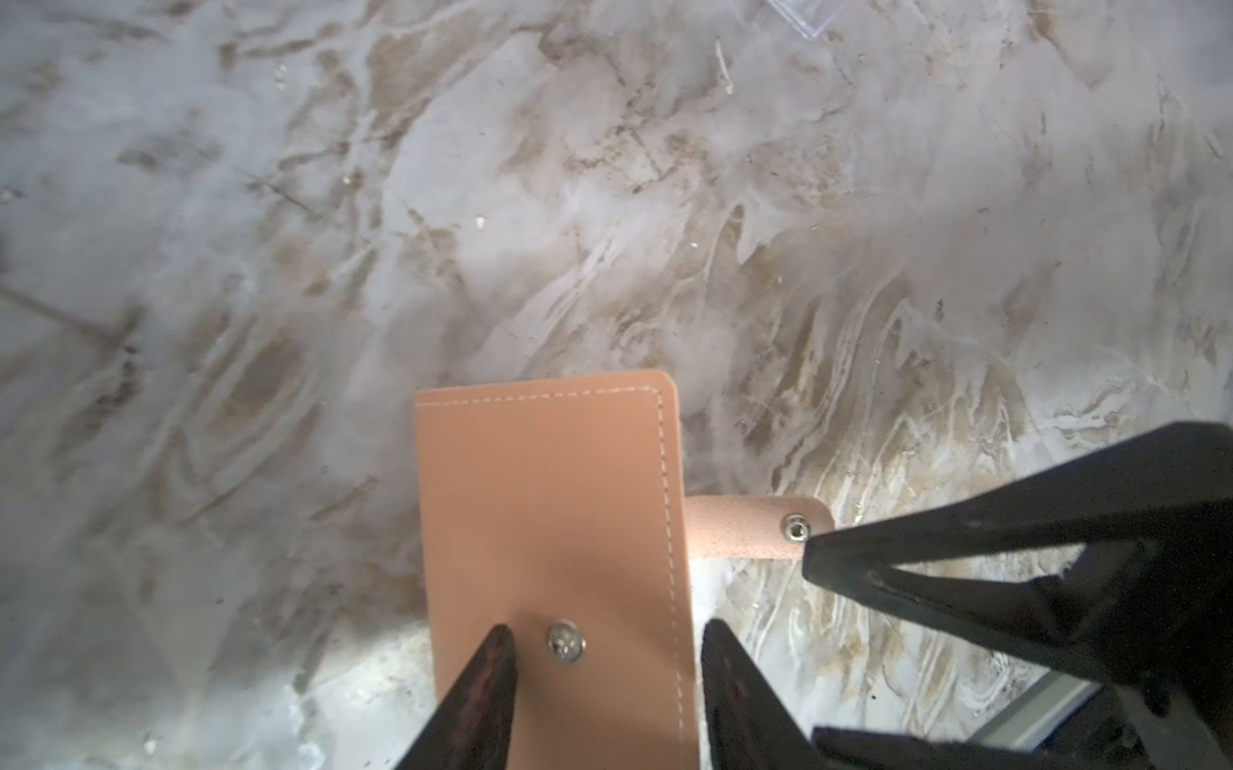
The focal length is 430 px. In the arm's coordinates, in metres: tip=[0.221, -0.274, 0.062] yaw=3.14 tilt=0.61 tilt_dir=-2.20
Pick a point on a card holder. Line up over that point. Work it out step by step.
Card holder: pixel (548, 505)
Where the gripper would land: (609, 645)
Gap right in the image ~ -0.014 m
Gap up in the image ~ 0.030 m
Image right, in the arm's axes = (cos(yaw), sin(yaw)) = (cos(3.14), sin(3.14)) = (-1.000, 0.002)
Image up, in the arm's axes = (-sin(yaw), cos(yaw)) = (-0.002, -1.000)
Move = gap right * image right + gap up * image up = -0.014 * (-1.000, 0.002) + 0.030 * (-0.002, -1.000) = (0.014, -0.030) m
New position = tip + move = (0.221, -0.274) + (0.014, -0.030) = (0.235, -0.304) m
Length of the move = sqrt(0.014**2 + (-0.030)**2) = 0.033 m
Lined up before the move (within 0.02 m)? 0.033 >= 0.02, so no
